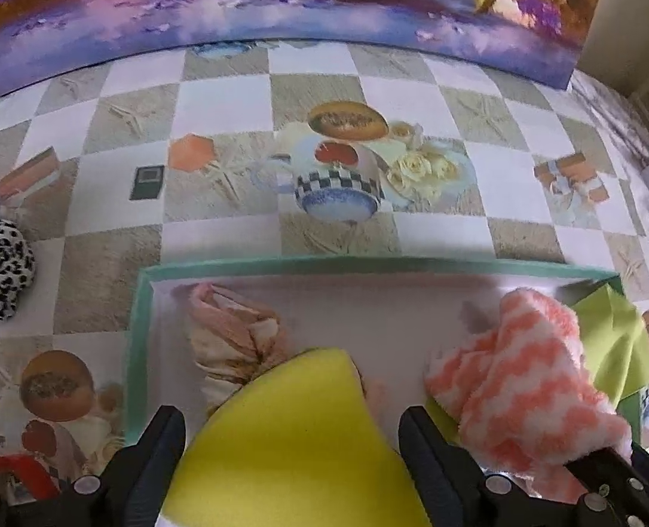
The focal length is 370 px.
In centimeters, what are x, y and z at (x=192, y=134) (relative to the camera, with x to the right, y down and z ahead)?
(-8.4, -8.8, 22.0)

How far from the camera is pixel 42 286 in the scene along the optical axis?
17.1 cm

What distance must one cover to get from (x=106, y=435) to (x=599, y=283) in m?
0.32

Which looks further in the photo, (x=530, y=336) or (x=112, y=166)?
(x=112, y=166)

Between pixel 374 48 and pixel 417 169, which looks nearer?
pixel 417 169

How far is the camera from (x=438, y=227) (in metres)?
0.22

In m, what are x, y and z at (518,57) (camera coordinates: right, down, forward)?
(0.198, -0.215, 0.291)

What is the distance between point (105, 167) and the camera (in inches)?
8.06

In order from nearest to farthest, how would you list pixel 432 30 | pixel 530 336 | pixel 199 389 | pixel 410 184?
1. pixel 530 336
2. pixel 199 389
3. pixel 410 184
4. pixel 432 30

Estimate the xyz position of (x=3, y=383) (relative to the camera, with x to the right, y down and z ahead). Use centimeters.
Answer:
(-18.7, 6.3, 14.4)

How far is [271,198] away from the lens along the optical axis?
20.8cm

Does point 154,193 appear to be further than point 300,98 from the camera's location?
No

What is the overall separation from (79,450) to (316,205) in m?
0.19

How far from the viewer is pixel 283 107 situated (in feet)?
0.78

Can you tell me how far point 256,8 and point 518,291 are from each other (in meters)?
0.28

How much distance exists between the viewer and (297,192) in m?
0.21

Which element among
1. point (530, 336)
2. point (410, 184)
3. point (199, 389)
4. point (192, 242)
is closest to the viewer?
point (530, 336)

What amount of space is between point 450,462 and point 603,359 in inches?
6.57

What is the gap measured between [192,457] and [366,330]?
110 millimetres

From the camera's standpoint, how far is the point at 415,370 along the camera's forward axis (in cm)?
17.9

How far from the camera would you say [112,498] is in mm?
58

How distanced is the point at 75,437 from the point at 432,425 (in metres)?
0.17

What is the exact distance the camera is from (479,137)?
0.832 feet
